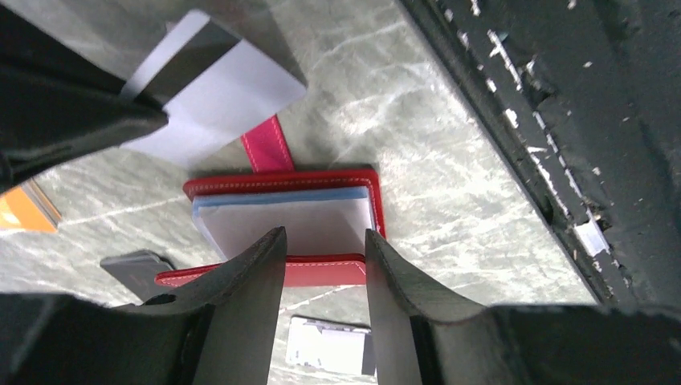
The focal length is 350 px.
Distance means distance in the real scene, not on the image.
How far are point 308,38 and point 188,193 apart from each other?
0.358ft

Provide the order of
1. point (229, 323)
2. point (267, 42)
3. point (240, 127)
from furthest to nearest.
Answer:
point (240, 127), point (267, 42), point (229, 323)

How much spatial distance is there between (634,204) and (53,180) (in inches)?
12.40

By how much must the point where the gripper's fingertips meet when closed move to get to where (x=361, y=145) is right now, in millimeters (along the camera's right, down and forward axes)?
(16, -40, 13)

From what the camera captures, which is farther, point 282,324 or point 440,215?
point 282,324

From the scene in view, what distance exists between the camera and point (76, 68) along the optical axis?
0.349 feet

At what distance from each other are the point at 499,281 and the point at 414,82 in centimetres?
14.8

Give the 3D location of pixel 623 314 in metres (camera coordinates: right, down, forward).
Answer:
(0.027, 0.012, 0.033)

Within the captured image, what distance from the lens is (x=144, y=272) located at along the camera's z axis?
25.5cm

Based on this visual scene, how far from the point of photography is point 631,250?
186 millimetres

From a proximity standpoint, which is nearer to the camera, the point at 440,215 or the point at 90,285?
the point at 440,215

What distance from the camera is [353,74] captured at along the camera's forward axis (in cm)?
14.0

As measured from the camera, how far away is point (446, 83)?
0.137 m

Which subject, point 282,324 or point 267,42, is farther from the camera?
point 282,324

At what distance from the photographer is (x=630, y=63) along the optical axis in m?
0.123

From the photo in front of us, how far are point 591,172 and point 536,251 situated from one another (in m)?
0.059

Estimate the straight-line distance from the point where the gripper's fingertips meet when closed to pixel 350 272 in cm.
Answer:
4.8

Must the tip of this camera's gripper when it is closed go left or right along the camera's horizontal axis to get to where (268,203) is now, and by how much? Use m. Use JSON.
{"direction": "left", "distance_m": 0.030}

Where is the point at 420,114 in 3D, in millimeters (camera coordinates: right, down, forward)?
(35, -34, 148)

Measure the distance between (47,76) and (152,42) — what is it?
0.180 ft

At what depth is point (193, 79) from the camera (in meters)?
0.128

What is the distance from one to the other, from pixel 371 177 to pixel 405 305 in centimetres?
10.3

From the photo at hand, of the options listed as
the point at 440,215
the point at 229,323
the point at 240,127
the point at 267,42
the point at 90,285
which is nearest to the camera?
the point at 229,323

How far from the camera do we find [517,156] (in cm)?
15.7

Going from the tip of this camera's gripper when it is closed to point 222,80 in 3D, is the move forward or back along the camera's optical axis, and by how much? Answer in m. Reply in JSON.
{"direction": "back", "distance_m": 0.018}

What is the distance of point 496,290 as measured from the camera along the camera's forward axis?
227 millimetres

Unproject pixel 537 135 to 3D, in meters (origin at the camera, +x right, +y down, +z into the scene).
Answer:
(0.084, -0.025, 0.147)
